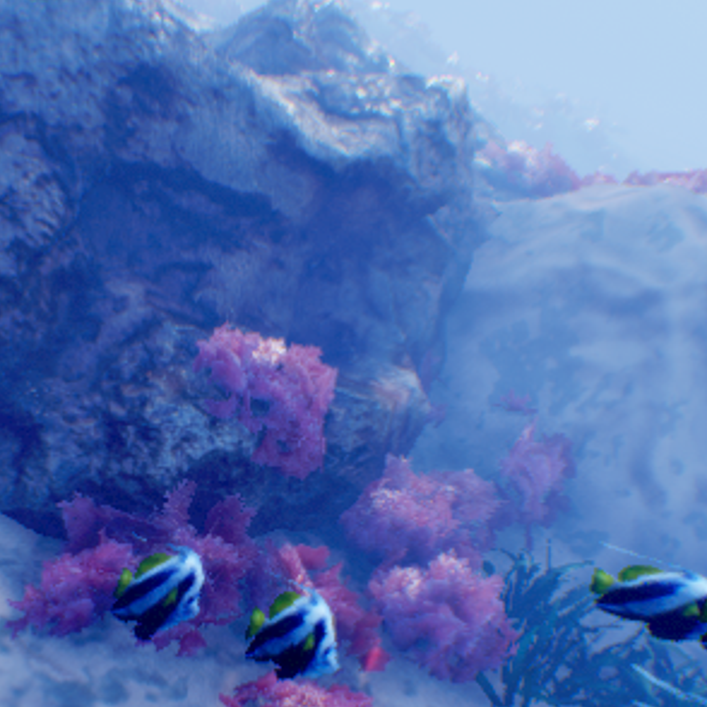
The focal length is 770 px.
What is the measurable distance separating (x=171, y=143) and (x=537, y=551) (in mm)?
6143

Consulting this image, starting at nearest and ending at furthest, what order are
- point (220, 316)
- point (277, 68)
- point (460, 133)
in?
point (220, 316), point (460, 133), point (277, 68)

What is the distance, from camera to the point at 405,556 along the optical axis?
7.45 m

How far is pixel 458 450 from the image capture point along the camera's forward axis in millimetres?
10305

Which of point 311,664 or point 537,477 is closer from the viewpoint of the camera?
point 311,664

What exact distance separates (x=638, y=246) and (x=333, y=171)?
5158 millimetres

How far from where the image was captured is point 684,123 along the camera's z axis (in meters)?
63.3

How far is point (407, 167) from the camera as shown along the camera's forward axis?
8912 mm

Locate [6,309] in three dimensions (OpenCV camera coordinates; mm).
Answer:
(-2833, -370, 6051)

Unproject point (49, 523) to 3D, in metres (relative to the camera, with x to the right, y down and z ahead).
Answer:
(-2.35, 1.29, 5.54)

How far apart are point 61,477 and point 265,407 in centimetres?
182

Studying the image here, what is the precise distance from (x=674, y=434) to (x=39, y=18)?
8.63 meters

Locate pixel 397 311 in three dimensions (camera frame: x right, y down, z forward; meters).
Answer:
(0.47, -0.44, 9.88)

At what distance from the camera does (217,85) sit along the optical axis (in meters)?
7.87

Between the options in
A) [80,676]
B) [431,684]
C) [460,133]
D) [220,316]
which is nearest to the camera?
[80,676]

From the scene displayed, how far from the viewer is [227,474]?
6006mm

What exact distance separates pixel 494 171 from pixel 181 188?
6.64 metres

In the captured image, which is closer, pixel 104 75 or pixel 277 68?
pixel 104 75

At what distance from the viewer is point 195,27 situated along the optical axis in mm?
13550

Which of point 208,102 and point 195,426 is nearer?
point 195,426

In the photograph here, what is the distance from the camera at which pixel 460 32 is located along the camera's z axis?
75.3 m

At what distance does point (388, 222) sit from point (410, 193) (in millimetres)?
390

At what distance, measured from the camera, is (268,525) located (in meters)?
6.84
